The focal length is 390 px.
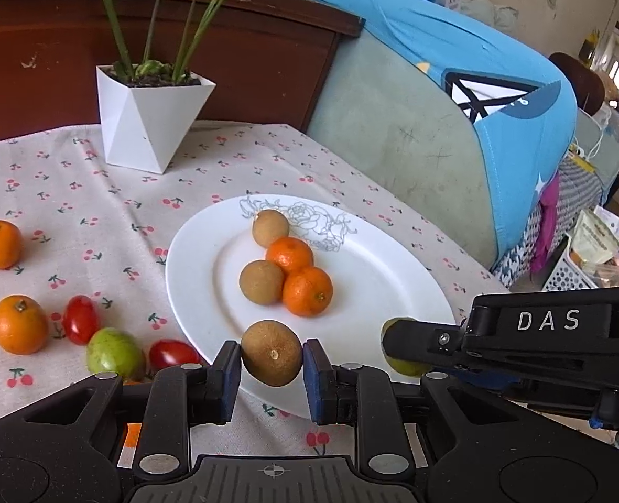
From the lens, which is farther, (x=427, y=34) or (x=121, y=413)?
(x=427, y=34)

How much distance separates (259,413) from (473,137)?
36.5 centimetres

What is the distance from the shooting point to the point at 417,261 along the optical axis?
0.320m

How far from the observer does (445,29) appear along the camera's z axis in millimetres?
389

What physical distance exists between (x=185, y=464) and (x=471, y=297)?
1.048 feet

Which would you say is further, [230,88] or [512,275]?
[512,275]

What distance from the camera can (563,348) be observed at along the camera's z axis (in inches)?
3.70

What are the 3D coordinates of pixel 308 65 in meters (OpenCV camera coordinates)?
(0.003, -0.245, 0.476)

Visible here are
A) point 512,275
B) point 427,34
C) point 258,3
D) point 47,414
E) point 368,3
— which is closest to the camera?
point 47,414

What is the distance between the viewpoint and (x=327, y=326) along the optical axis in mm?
246

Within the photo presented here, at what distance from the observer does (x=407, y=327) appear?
0.170m

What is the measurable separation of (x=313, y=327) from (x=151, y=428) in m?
0.176

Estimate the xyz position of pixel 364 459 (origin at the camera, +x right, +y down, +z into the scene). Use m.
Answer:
(0.010, 0.037, 0.063)

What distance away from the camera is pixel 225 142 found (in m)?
0.423

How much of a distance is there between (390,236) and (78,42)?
1.100ft

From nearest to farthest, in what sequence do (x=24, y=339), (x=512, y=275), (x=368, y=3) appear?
(x=24, y=339), (x=368, y=3), (x=512, y=275)

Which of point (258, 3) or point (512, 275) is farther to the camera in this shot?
point (512, 275)

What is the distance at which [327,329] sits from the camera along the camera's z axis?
0.797 feet

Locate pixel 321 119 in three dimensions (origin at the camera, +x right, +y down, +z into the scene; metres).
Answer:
(0.020, -0.192, 0.551)

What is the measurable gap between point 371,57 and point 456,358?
440 mm

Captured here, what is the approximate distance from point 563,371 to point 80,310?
21.1 cm

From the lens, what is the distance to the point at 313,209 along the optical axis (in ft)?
1.092

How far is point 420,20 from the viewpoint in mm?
406
